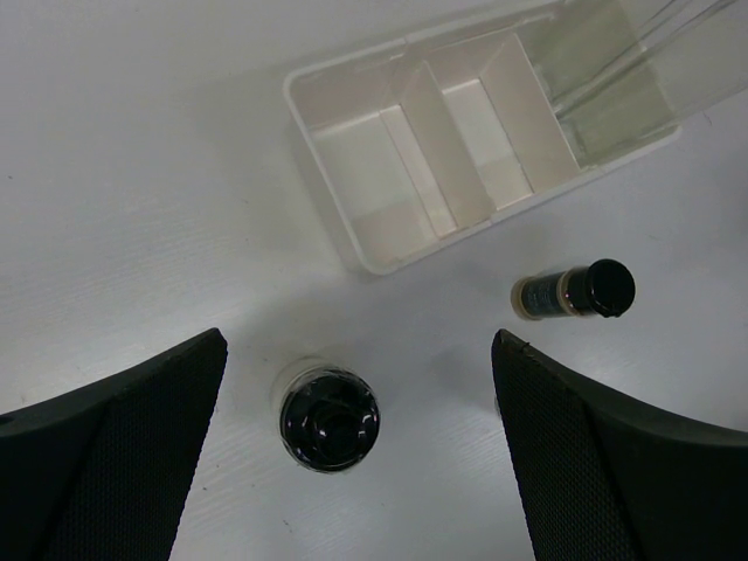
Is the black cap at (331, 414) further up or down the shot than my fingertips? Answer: Down.
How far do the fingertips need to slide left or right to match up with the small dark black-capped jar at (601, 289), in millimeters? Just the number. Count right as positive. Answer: 163
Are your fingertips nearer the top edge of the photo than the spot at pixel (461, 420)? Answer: Yes.
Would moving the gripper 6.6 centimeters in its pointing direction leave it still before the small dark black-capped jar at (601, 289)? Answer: Yes.
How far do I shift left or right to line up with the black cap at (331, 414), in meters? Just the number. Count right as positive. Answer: -0.017
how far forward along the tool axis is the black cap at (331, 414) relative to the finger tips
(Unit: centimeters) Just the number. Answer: 2.2
